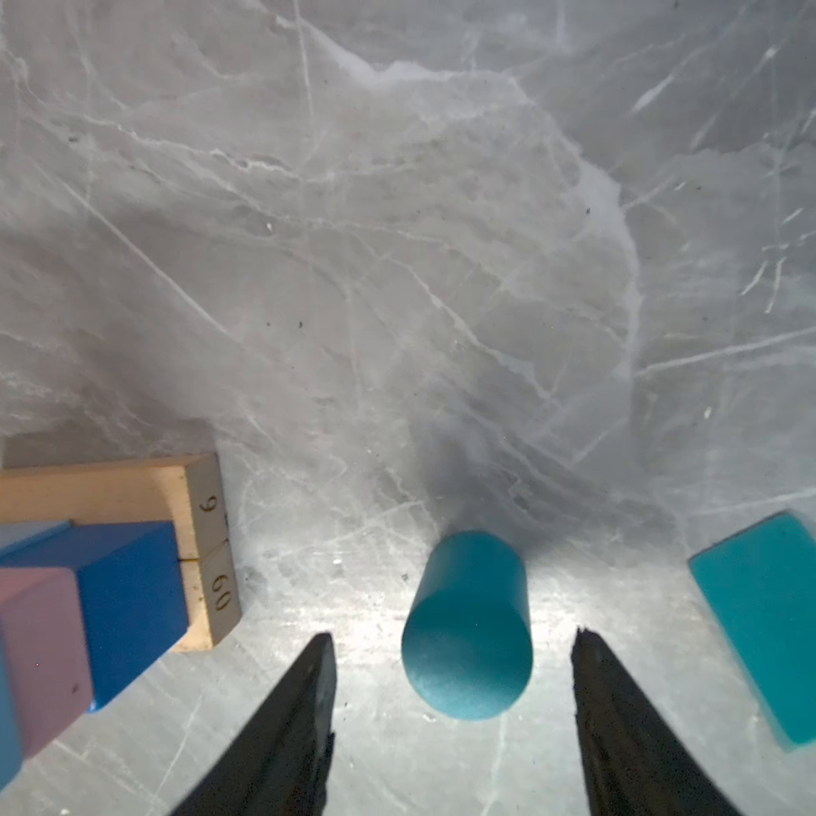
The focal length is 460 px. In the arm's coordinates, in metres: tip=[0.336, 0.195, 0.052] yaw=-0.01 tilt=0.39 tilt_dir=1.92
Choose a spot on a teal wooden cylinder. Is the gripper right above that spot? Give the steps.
Teal wooden cylinder: pixel (466, 630)
Going straight down, the gripper lands at: (456, 634)
Gap right in the picture ≈ 0.002 m
Gap up in the picture ≈ 0.001 m
Picture right, in the arm's axes = (cos(yaw), sin(yaw)) = (cos(-0.01), sin(-0.01)) = (1.000, -0.010)
Picture up, in the arm's axes = (-sin(yaw), cos(yaw)) = (0.010, 1.000)
Move = gap right × picture right + gap up × picture up = 0.002 × (1.000, -0.010) + 0.001 × (0.010, 1.000) = (0.002, 0.001) m
New position = tip + move = (0.336, 0.195) + (0.002, 0.001) = (0.338, 0.196) m
Distance to move = √(0.002² + 0.001²) = 0.002 m
Lined up (within 0.02 m)? 0.002 < 0.02, so yes
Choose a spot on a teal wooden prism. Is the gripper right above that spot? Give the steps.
Teal wooden prism: pixel (808, 630)
Going straight down, the gripper lands at: (456, 634)
Gap right in the picture ≈ 0.081 m
Gap up in the picture ≈ -0.001 m
Picture right, in the arm's axes = (cos(yaw), sin(yaw)) = (cos(-0.01), sin(-0.01)) = (1.000, -0.010)
Picture up, in the arm's axes = (-sin(yaw), cos(yaw)) = (0.010, 1.000)
Move = gap right × picture right + gap up × picture up = 0.081 × (1.000, -0.010) + (-0.001) × (0.010, 1.000) = (0.081, -0.002) m
New position = tip + move = (0.336, 0.195) + (0.081, -0.002) = (0.417, 0.193) m
Distance to move = √(0.081² + (-0.002)²) = 0.081 m
Lined up (within 0.02 m)? 0.081 ≥ 0.02, so no
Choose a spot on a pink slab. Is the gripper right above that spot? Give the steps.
Pink slab: pixel (29, 621)
Going straight down, the gripper lands at: (456, 634)
Gap right in the picture ≈ -0.077 m
Gap up in the picture ≈ 0.011 m
Picture right, in the arm's axes = (cos(yaw), sin(yaw)) = (cos(-0.01), sin(-0.01)) = (1.000, -0.010)
Picture up, in the arm's axes = (-sin(yaw), cos(yaw)) = (0.010, 1.000)
Move = gap right × picture right + gap up × picture up = -0.077 × (1.000, -0.010) + 0.011 × (0.010, 1.000) = (-0.077, 0.012) m
New position = tip + move = (0.336, 0.195) + (-0.077, 0.012) = (0.259, 0.207) m
Distance to move = √((-0.077)² + 0.012²) = 0.078 m
Lined up (within 0.02 m)? 0.078 ≥ 0.02, so no
